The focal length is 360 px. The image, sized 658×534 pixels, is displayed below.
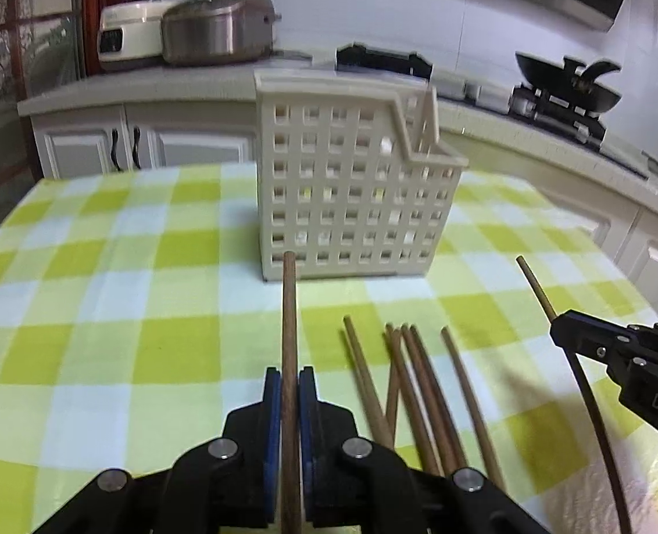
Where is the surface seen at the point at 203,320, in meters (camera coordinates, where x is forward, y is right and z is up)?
(0.236, -0.086, -0.037)

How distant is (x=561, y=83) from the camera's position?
61.4cm

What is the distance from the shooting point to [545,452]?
177 millimetres

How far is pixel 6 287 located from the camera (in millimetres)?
229

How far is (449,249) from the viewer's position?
347mm

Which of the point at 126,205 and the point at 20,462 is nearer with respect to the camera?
the point at 20,462

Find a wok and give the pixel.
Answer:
(571,78)

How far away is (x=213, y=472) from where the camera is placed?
0.06 metres

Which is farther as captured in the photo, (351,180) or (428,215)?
(428,215)

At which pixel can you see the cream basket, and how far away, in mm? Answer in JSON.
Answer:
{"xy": [350, 188], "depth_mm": 240}

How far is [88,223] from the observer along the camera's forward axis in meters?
0.32

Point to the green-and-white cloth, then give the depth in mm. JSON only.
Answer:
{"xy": [60, 287], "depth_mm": 241}

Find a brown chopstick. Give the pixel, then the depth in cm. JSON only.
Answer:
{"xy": [290, 316], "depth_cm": 14.7}

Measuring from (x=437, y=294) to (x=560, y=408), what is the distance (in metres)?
0.14

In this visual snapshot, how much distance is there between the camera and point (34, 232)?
0.30m

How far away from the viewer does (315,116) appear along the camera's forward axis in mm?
200

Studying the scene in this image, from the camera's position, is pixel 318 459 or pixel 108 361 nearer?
pixel 318 459

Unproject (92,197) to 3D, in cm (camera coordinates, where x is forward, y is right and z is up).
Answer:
(36.5, -28.5, 9.1)

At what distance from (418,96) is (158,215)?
0.911 feet

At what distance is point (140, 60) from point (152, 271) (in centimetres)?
90.7

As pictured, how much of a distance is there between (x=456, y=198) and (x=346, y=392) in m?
0.34
